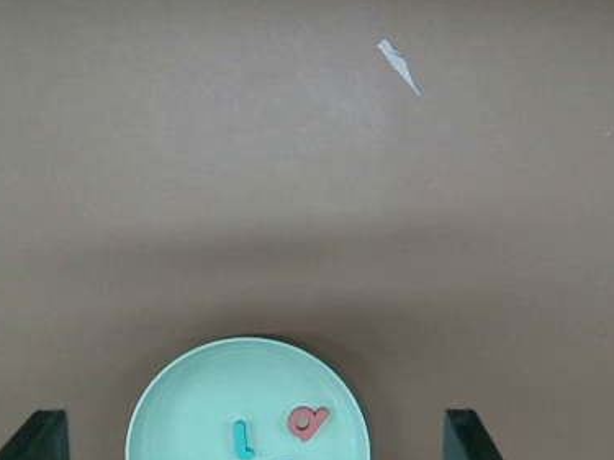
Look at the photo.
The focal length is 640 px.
tcp to the green plate at (244, 410) along the approach axis, how far
Measure in metres.
=> 0.351
Which side would I find the green plate at (244, 410) on relative to my fingers, left or right?
=> left
How far do you have to raise or lower the gripper, in its own frame, to point straight at the white scrap? Measure in metres. Use signs: + is up.
=> +0.144
Side offset from my fingertips to the white scrap? Measure in metres. Positive means left.
=> -0.082
how far do the fingers have to go forward to get to the white scrap
Measure in metres.
=> 0.377
